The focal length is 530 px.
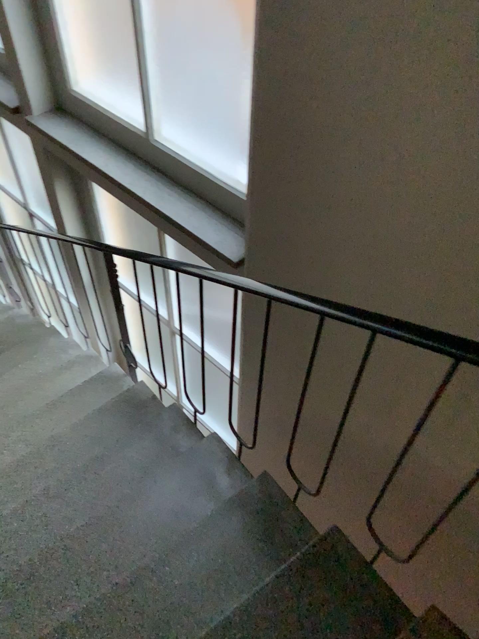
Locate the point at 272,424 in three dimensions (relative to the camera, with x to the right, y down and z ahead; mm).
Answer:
(154, 511, 2426)

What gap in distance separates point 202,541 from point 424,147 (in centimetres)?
133

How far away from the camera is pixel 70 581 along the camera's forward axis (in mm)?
1719

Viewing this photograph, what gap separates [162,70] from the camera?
2.14m

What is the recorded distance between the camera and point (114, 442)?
237cm

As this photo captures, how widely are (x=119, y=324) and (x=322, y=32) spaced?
2.00 m

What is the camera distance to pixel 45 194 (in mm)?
3184

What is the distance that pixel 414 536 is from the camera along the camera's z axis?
6.81 ft

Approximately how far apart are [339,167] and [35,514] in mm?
1716

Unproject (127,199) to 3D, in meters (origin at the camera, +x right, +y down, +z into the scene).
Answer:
(-0.53, -0.54, 2.52)

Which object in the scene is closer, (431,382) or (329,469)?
(431,382)

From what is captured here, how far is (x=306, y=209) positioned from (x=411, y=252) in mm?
350

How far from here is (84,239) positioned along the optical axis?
287 cm

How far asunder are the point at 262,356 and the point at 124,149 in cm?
138

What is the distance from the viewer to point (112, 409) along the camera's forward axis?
267 centimetres

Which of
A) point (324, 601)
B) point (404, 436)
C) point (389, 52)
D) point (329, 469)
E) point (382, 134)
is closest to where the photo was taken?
point (389, 52)

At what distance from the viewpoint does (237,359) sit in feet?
8.38

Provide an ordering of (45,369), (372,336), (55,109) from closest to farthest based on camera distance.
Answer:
(372,336), (55,109), (45,369)

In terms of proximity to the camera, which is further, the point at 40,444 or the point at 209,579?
the point at 40,444

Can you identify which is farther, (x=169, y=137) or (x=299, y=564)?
(x=169, y=137)

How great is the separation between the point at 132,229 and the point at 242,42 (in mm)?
1868

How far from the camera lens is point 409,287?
1430 millimetres

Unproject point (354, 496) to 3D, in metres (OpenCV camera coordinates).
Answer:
(0.49, 0.77, 2.22)
